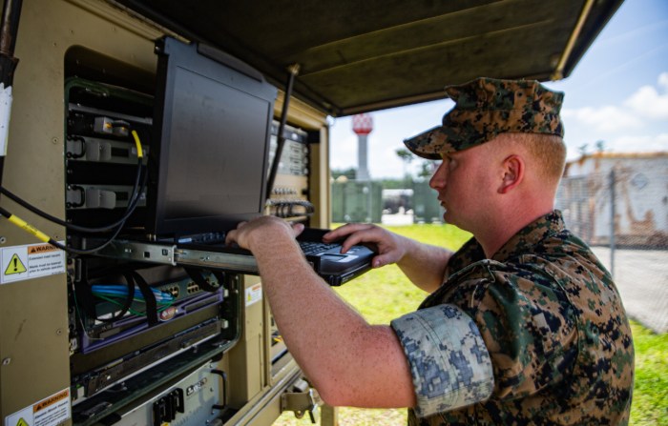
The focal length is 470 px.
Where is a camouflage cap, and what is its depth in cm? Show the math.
Position in the image: (490, 114)
Endpoints: (404, 141), (562, 93)
Apparent span = √((562 − 404)² + (141 − 93)²) = 165 px
Physical span ≈ 29.4 cm
Depth = focal length × physical span / apparent span = 470 × 29.4 / 165 = 83.7 cm
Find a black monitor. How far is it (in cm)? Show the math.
Position in the image: (207, 142)
Endpoints: (201, 232), (213, 49)
Apparent span = √((213 − 201)² + (232 − 49)²) = 183 px
Physical span ≈ 37.5 cm
Depth = focal length × physical span / apparent span = 470 × 37.5 / 183 = 96.3 cm
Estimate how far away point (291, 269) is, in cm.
69.5
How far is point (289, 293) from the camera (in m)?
0.67
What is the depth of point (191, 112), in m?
0.89
